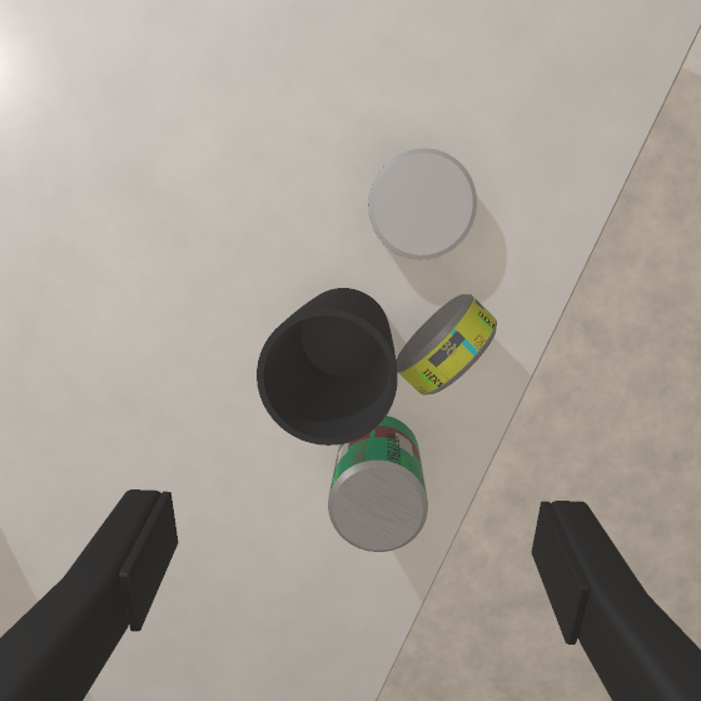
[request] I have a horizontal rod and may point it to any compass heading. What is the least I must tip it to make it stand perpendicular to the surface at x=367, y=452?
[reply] 0°
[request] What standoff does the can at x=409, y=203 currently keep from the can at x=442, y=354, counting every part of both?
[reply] 3.5 cm
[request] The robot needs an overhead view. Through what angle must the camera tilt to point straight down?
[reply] 13°
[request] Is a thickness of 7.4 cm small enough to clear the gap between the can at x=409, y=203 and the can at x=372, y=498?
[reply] yes
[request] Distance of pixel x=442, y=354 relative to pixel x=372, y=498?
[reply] 11.7 cm
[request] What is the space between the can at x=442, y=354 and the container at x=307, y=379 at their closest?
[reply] 0.5 cm
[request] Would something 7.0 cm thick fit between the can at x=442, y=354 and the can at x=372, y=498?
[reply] no
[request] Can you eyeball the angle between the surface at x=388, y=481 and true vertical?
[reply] 90°
